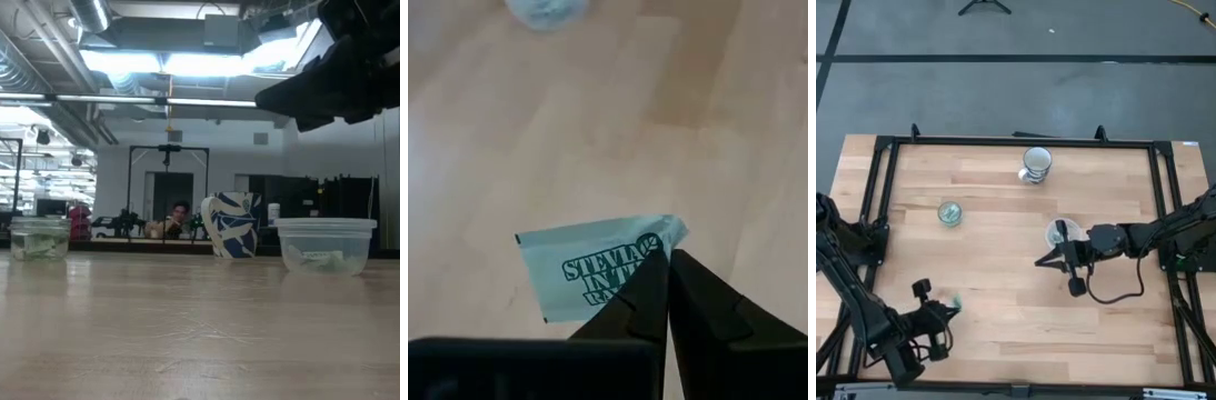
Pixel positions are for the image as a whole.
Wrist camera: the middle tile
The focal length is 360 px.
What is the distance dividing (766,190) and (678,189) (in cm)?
5.9

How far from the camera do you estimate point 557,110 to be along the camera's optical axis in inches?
12.34

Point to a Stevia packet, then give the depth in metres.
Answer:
(590, 270), 0.115 metres

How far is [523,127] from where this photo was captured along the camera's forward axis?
0.311 metres

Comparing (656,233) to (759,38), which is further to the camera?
(759,38)

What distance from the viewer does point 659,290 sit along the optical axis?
0.076 m

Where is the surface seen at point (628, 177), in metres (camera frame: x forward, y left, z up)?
(0.264, -0.015, 0.017)

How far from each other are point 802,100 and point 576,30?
8.90 inches

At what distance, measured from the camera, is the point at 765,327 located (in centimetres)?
5.9

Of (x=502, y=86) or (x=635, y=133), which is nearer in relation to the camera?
(x=635, y=133)

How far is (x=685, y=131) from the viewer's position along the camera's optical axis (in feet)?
0.902

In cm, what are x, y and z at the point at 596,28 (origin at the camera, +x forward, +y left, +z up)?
(36.2, 1.1, 17.2)

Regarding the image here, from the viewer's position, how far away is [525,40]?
0.374 meters

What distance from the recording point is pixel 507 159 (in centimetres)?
29.6

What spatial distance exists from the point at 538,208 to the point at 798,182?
0.182 meters

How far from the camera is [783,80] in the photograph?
28.2 cm

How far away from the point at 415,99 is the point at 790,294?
367 millimetres

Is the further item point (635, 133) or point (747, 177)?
point (635, 133)
